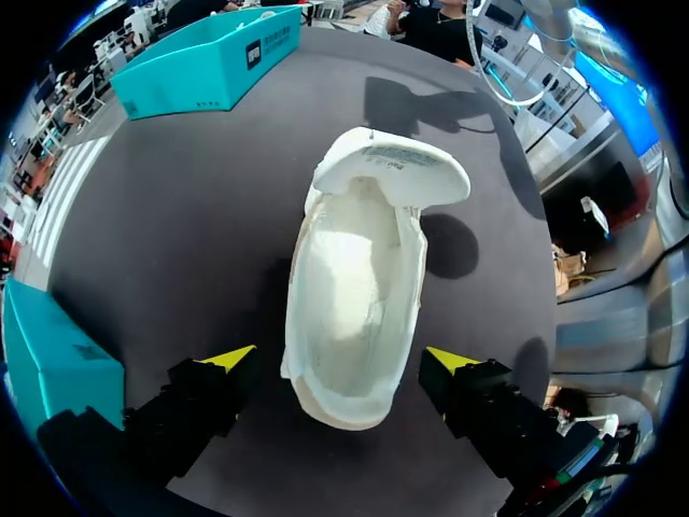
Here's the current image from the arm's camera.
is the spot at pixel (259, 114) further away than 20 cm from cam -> yep
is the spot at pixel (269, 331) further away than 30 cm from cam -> nope
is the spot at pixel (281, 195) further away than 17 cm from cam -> yep
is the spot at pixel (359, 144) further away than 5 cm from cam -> yep
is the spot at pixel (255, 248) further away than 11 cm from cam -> yep
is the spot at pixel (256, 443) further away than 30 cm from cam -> nope
